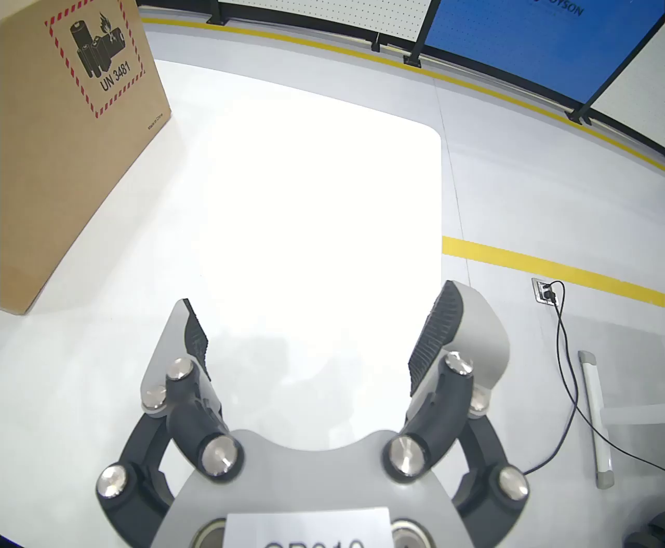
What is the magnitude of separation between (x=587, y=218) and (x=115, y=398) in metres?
2.179

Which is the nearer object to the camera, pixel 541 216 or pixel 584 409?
pixel 584 409

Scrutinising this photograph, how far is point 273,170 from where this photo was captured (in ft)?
1.039

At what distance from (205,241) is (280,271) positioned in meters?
0.085

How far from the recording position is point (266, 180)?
308 millimetres

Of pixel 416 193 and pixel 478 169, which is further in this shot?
pixel 478 169

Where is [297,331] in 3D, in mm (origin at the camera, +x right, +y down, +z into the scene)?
(-24, 53, 237)

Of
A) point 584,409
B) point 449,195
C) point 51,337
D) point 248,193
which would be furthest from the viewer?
point 449,195

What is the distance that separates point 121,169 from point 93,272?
128 millimetres

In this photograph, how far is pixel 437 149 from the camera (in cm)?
38.2

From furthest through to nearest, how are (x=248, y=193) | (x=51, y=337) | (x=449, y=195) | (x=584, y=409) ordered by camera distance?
(x=449, y=195), (x=584, y=409), (x=248, y=193), (x=51, y=337)

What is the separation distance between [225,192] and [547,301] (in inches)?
52.85

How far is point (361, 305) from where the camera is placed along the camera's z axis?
25.5cm

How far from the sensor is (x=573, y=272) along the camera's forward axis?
1157 mm

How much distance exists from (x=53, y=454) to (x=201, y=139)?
0.352 m

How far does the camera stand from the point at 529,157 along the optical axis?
155.8 centimetres

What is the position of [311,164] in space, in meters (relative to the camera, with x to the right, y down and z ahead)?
(-0.015, -0.147, 0.330)

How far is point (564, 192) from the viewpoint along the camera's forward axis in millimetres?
1456

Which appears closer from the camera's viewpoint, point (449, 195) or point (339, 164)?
point (339, 164)

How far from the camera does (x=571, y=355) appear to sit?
94.4 centimetres

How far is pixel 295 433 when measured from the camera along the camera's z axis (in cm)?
20.3

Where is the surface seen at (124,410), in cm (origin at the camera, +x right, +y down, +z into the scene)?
(-15.6, 10.6, 19.3)

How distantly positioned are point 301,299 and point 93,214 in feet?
0.795
